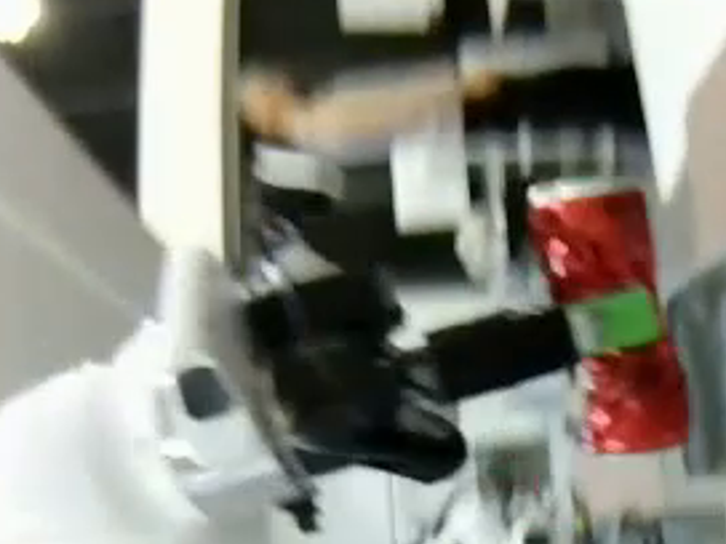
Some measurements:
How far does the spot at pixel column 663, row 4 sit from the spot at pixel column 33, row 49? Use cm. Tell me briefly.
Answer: Around 481.8 centimetres.
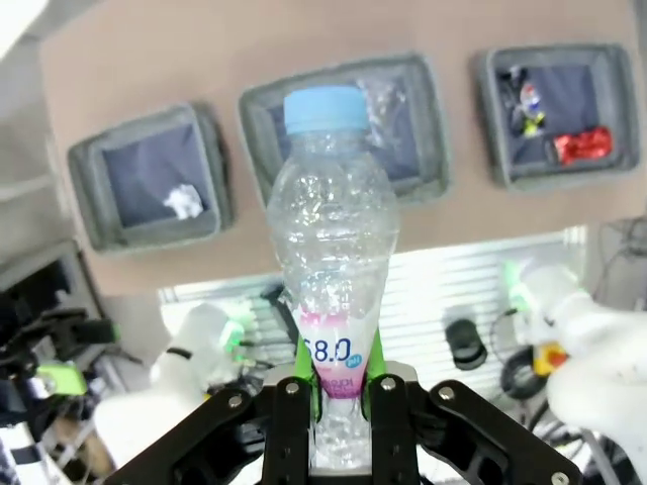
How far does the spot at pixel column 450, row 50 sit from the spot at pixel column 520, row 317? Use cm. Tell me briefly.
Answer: Around 59.7 centimetres.
